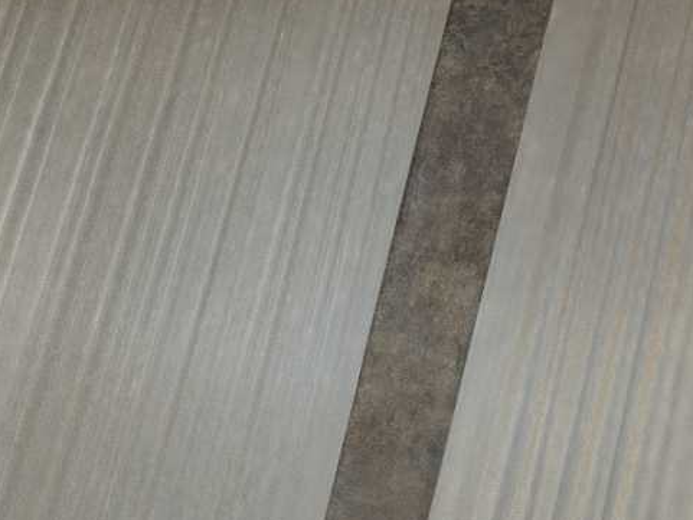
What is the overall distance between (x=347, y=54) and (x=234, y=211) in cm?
183

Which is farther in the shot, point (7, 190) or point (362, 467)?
point (7, 190)

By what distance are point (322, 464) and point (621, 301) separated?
2902 mm

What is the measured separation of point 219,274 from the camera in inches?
460

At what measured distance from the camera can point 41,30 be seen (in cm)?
1306

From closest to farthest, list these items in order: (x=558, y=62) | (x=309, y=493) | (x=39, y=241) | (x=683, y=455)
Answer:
(x=683, y=455), (x=309, y=493), (x=558, y=62), (x=39, y=241)

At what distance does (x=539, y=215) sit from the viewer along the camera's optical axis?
11006 millimetres

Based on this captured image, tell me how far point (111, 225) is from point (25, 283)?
979 mm

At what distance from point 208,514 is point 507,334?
3.00 meters

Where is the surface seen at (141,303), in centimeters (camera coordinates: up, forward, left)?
(-41, 1176, 186)

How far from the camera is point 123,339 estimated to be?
38.3 ft

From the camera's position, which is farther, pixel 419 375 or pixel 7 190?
pixel 7 190

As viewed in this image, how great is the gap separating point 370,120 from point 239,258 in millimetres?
1749

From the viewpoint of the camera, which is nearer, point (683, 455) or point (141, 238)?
point (683, 455)

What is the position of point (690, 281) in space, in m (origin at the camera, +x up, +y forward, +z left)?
(-0.18, 10.47, -2.89)

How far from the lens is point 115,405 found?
11.5 m

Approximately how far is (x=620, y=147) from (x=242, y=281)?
3.56m

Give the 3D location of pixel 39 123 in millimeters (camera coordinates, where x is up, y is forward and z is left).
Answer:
(1302, 12684, 2945)

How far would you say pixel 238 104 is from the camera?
12.2 m

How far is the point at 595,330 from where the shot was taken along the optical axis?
10581mm

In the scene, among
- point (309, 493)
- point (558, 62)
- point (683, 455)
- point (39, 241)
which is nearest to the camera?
point (683, 455)

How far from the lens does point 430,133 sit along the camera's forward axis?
1175 cm

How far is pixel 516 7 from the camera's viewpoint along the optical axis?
11958mm
